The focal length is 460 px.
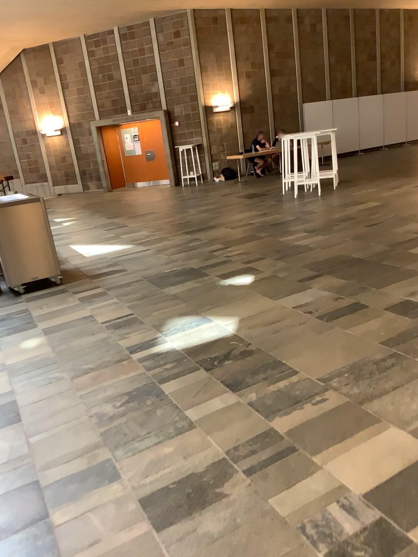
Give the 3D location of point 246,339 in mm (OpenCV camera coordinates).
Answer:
(275, 486, 3355)

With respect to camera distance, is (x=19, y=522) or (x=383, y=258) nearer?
(x=19, y=522)

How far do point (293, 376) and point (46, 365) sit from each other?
1761mm

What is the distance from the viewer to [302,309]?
3.76 meters

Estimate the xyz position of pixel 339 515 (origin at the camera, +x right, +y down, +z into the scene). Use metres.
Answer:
(0.50, 0.93, 1.76)

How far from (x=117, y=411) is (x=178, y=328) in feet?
3.65

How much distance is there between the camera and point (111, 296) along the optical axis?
15.2 feet

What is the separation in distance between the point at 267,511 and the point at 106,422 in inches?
42.2

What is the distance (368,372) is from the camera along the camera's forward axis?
2713 mm

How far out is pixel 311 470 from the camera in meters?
2.02

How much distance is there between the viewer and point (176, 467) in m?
2.13

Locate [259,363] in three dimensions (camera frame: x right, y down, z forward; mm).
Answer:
(328, 585, 2975)

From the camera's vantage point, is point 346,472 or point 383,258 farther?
point 383,258

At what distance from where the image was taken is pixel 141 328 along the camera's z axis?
3.75m

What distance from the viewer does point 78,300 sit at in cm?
464

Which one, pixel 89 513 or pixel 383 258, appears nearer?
pixel 89 513

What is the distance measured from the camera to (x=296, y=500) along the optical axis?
6.12 feet

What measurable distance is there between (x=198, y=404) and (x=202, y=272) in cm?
250

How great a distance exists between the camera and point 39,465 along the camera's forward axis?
7.41 feet

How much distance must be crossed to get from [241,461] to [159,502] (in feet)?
1.36

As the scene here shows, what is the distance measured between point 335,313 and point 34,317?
2.71 metres
